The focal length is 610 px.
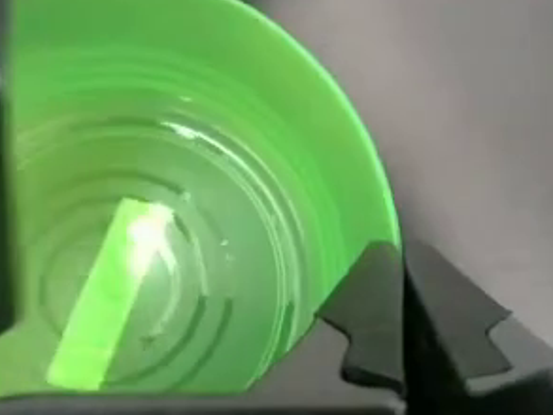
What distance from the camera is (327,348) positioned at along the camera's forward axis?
2.63 inches

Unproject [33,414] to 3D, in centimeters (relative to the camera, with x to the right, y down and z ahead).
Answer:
(-1.4, 1.2, 3.6)

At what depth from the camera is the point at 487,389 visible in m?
0.059

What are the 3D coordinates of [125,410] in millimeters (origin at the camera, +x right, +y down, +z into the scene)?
(-8, 11, 36)

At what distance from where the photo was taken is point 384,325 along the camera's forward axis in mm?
73

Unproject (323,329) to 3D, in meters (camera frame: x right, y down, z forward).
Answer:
(0.006, 0.014, 0.072)

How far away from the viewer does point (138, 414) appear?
0.117 ft

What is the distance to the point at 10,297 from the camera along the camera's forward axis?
95mm

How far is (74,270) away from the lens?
0.496 feet

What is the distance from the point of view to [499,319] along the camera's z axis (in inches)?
2.87

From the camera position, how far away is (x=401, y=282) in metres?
0.087

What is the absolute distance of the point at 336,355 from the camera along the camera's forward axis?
0.214 feet
